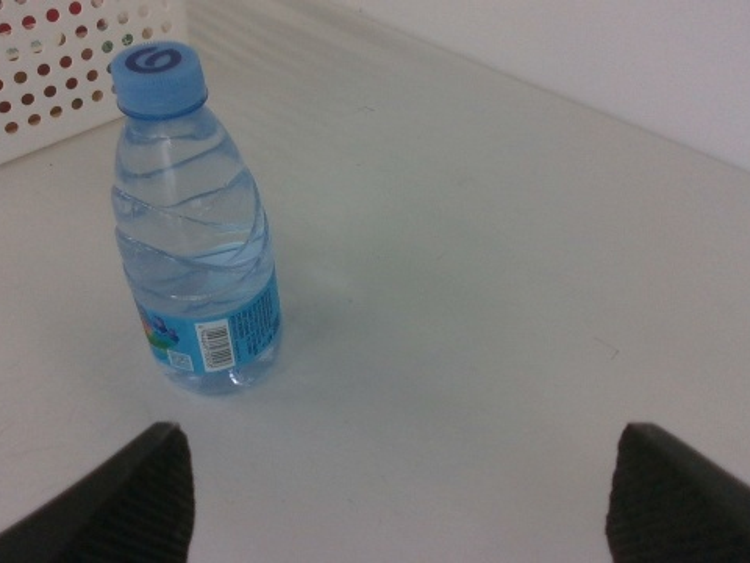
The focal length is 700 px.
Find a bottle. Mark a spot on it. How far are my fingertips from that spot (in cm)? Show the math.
Where the fingertips would meet: at (400, 476), depth ≈ 11.9 cm
Bottle: at (197, 235), depth ≈ 28.2 cm
Forward = object depth - fingertip depth = 28.2 - 11.9 = 16.3 cm
Right of the fingertips ≈ -7.1 cm
Down from the fingertips ≈ -5.2 cm
Straight-line distance = √(forward² + right² + down²) = √(16.3² + (-7.1)² + (-5.2)²) = 18.5 cm
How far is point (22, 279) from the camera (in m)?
0.411
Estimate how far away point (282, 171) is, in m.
0.498
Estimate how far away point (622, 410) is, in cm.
35.1
